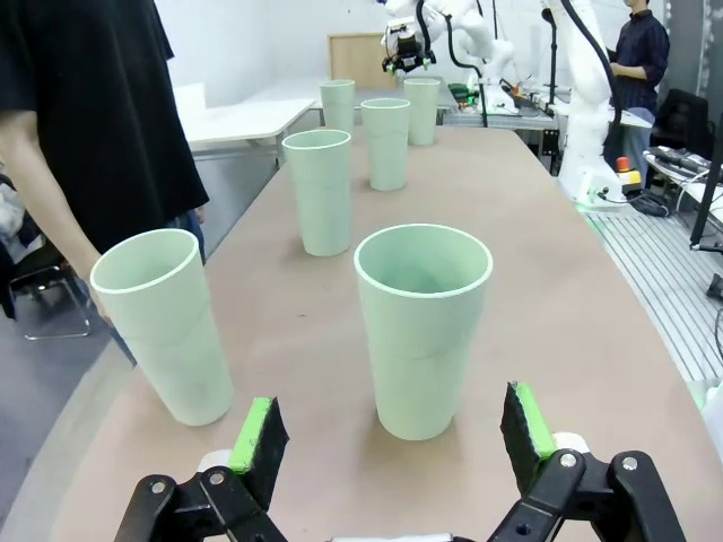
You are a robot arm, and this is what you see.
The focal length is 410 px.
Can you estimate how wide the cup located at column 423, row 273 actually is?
7.2 centimetres.
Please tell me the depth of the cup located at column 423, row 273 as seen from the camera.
30.6 centimetres.
